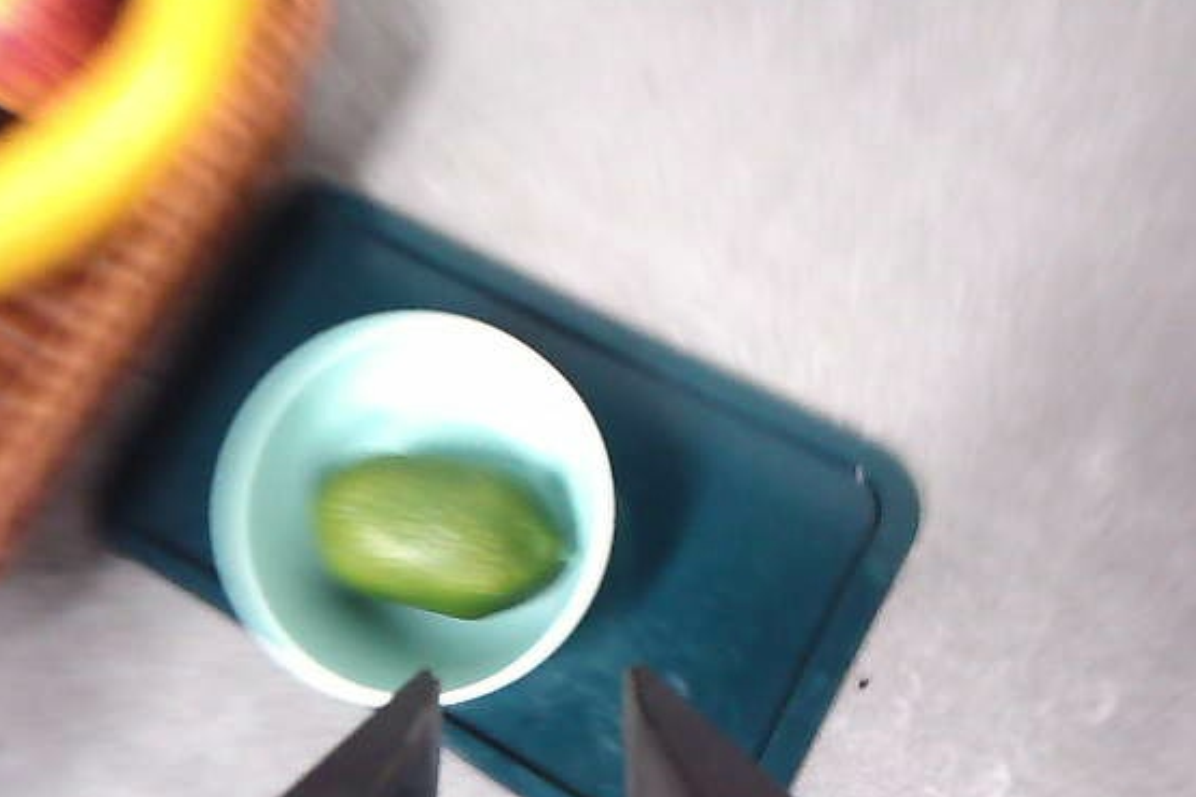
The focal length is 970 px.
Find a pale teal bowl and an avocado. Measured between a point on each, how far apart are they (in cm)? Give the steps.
Pale teal bowl: pixel (253, 494), depth ≈ 30.5 cm
Avocado: pixel (444, 533), depth ≈ 29.2 cm
Difference in the image plane ≈ 6.2 cm
Depth difference = 30.5 − 29.2 = 1.3 cm
Distance = √(difference in the image plane² + depth difference²) = √(6.2² + 1.3²) = 6.3 cm
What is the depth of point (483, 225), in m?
0.370
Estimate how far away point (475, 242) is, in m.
0.369
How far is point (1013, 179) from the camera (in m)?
0.345
